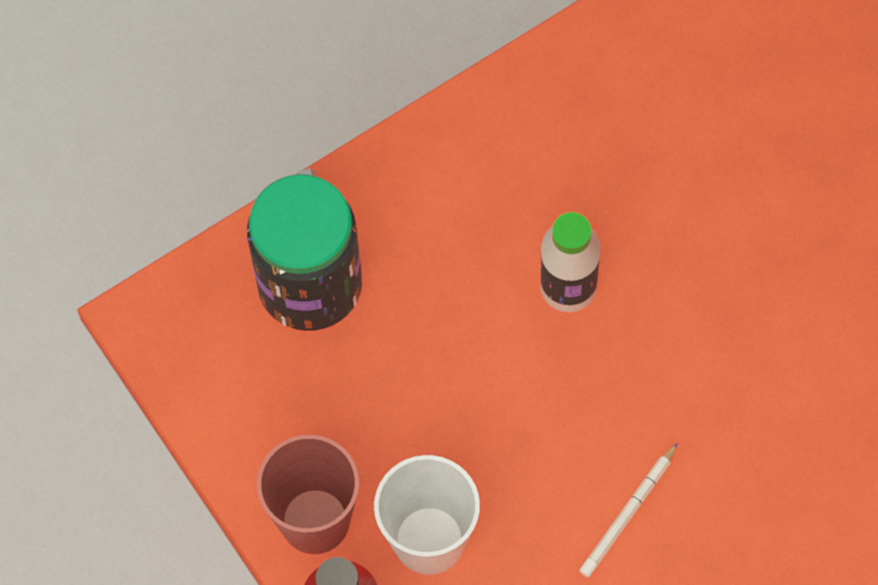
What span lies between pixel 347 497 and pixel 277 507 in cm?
5.4

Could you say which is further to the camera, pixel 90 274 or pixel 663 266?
pixel 90 274

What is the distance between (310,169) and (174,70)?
0.755m

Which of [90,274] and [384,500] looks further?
[90,274]

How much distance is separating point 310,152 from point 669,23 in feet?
2.337

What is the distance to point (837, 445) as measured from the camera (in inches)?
96.45

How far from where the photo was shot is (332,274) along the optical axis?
7.842 ft

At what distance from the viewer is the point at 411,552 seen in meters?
2.329

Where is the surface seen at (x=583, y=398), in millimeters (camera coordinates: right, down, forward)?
(115, 84, 2467)

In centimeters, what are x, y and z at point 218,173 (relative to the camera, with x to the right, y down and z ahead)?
(-22.7, -12.3, 320.6)

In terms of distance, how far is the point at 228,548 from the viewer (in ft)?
10.049

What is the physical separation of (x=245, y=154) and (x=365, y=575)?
1014 millimetres

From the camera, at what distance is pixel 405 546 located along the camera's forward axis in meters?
2.423

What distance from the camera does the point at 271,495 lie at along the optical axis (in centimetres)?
238.1

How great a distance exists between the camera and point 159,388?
2.477m

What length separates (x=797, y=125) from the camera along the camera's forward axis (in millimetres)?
2548

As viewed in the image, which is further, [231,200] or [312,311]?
[231,200]

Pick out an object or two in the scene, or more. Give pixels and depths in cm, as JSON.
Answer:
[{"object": "jar", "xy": [305, 252], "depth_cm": 236.9}, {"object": "pencil", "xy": [627, 513], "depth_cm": 242.4}]
